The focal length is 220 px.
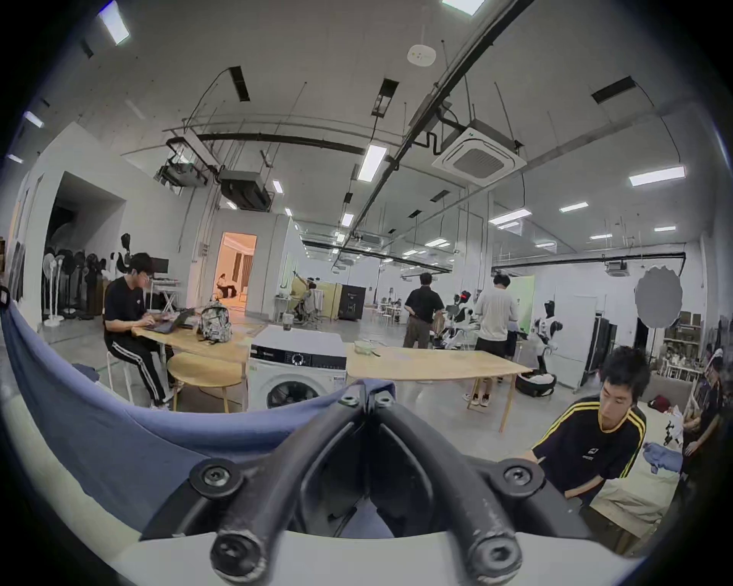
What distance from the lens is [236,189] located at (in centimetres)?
423.1

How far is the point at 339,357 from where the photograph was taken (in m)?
1.239

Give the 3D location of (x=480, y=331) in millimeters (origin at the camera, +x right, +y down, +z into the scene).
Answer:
(1449, 485, 2493)

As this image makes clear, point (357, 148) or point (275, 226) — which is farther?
point (275, 226)

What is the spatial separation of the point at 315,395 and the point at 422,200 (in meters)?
8.201

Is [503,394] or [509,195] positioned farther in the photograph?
[509,195]

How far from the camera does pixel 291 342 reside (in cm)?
132.2

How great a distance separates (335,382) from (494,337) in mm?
2071

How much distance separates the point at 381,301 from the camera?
8323 millimetres

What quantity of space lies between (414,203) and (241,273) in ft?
22.443

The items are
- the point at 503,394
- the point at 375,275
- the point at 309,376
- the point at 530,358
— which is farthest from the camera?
the point at 375,275

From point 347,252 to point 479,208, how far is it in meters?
5.002

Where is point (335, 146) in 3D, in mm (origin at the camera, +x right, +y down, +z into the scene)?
(-539, -2517, 3149)

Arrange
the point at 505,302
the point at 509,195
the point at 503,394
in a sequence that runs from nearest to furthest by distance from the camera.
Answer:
the point at 505,302, the point at 503,394, the point at 509,195

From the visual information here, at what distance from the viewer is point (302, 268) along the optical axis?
26.219ft

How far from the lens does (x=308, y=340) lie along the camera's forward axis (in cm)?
147.1

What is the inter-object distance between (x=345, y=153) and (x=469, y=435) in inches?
271.93

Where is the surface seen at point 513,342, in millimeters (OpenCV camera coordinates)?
(2360, 796, 2912)

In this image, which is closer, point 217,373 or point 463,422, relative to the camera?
point 217,373

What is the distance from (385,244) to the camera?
8.515 meters

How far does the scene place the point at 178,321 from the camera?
45.97 inches

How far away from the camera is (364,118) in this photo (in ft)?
11.853

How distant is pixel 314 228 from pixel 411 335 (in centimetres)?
654.6
